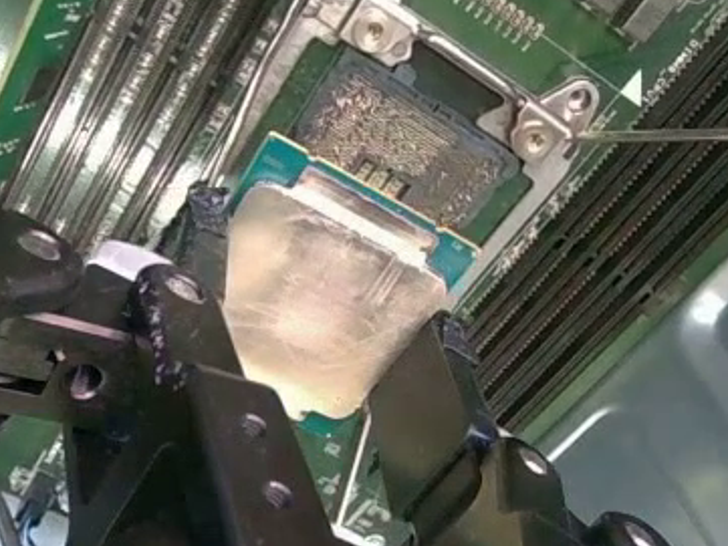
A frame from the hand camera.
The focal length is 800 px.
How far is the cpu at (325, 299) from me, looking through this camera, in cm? 14.6 centimetres
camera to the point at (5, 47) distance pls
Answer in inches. 7.0 inches
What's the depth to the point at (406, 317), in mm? 151 millimetres
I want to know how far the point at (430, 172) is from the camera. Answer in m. 0.199 metres
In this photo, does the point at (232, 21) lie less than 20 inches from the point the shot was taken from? yes
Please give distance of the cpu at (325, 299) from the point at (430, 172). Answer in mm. 64 millimetres
